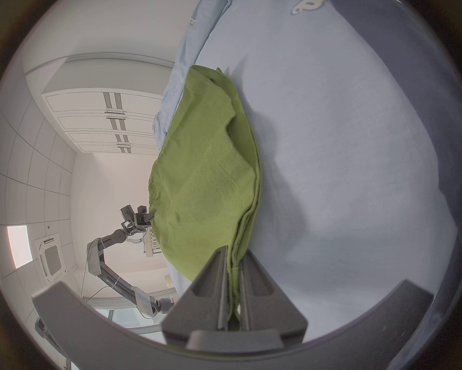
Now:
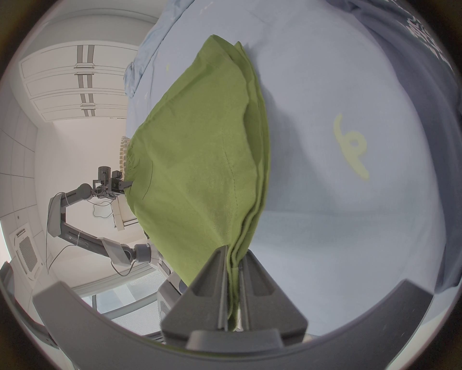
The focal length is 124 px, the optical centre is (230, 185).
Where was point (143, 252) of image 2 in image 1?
[166, 306]
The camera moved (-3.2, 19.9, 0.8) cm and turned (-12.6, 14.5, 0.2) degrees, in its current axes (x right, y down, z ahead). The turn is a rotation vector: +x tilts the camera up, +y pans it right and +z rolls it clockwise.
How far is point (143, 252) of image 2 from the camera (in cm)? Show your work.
Same point in image 1: (166, 306)
Lens distortion: too large to triangulate
Depth ≈ 41.4 cm
